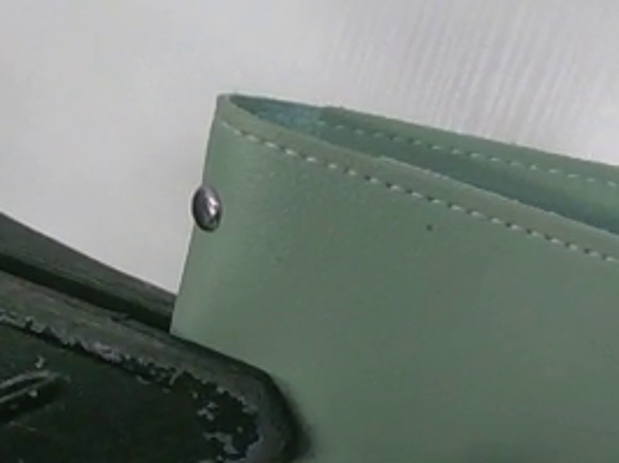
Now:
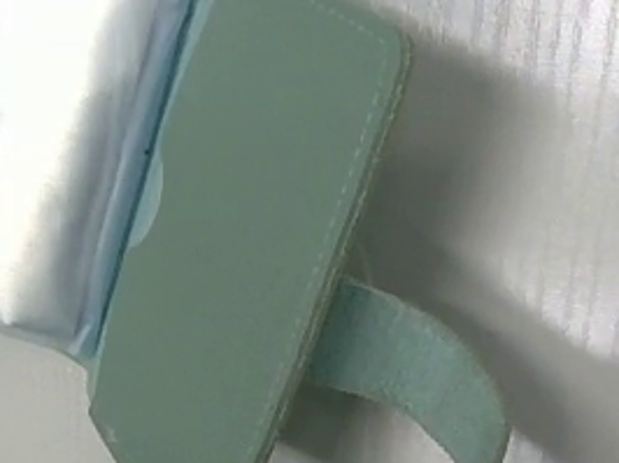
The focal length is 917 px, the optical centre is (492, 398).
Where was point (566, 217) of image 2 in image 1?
out of view
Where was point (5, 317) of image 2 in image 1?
out of view
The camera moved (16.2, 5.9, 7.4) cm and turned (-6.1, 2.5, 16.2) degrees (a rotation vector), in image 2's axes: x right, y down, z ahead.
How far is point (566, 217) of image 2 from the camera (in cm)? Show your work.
Same point in image 1: out of view, so can't triangulate
Depth by eye ≈ 16.8 cm
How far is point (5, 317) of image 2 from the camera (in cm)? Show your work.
Same point in image 1: out of view, so can't triangulate
Depth by eye ≈ 20.8 cm
